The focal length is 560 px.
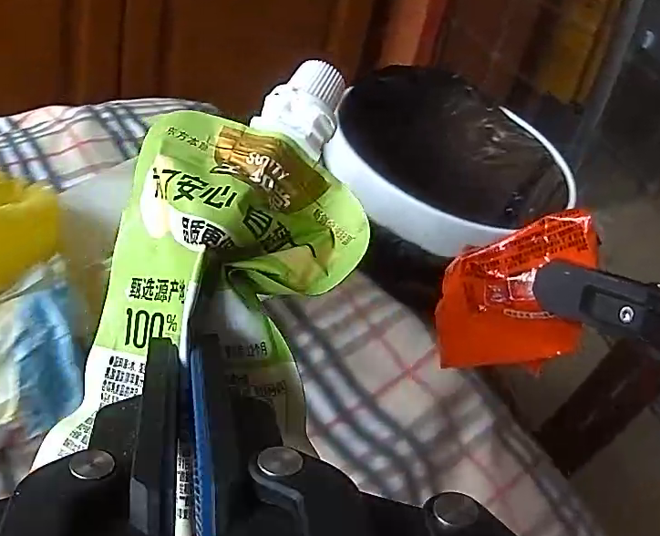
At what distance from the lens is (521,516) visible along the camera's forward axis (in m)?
0.227

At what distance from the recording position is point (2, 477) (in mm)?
181

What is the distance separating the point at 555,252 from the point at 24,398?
18.8 centimetres

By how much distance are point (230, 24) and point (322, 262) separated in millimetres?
863

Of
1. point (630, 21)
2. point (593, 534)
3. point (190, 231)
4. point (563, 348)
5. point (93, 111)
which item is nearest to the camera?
point (190, 231)

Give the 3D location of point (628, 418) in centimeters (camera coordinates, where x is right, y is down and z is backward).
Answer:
(40.8, 20.3, -65.5)

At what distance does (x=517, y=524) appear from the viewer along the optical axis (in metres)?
0.223

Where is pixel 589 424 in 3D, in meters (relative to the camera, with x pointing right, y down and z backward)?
(0.369, 0.217, -0.702)

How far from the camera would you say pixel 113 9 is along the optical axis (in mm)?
760

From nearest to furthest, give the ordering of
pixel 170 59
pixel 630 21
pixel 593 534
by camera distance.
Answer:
pixel 593 534, pixel 170 59, pixel 630 21

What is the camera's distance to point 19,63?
2.451 feet

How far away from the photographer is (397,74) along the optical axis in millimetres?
462

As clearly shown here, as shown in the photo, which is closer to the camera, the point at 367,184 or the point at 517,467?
the point at 517,467

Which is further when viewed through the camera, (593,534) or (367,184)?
(367,184)

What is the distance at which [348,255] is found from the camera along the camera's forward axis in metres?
0.126

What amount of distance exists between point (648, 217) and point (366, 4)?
1122 mm

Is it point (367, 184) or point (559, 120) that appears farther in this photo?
point (559, 120)

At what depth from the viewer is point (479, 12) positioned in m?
0.818

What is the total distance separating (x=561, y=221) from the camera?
7.44 inches

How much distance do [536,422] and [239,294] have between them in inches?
33.14

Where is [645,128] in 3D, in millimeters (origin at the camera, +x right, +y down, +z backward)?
(919, -349, -1376)

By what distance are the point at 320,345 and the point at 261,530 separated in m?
0.200

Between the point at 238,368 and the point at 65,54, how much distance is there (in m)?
0.850
